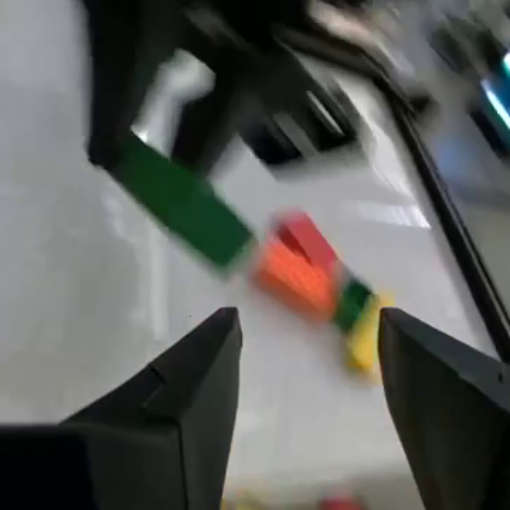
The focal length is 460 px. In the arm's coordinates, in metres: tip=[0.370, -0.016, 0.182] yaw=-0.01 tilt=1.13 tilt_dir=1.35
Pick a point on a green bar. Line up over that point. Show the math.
Green bar: pixel (183, 208)
Going straight down, the gripper lands at: (139, 507)
Error right in the image ~ -0.032 m, after correcting for the viewing angle (in raw pixels, the point is right of the landing spot)
Error up in the image ~ 0.032 m
Image right, in the arm's axes = (cos(yaw), sin(yaw)) = (cos(-0.01), sin(-0.01)) = (1.000, -0.010)
Image up, in the arm's axes = (-sin(yaw), cos(yaw)) = (0.010, 1.000)
Move = error right * image right + error up * image up = -0.032 * (1.000, -0.010) + 0.032 * (0.010, 1.000) = (-0.032, 0.032) m
Target = tip + move = (0.370, -0.016) + (-0.032, 0.032) = (0.338, 0.016) m
Length of the move = sqrt((-0.032)**2 + 0.032**2) = 0.045 m
Lined up before moving (within 0.02 m)? 0.045 >= 0.02, so no
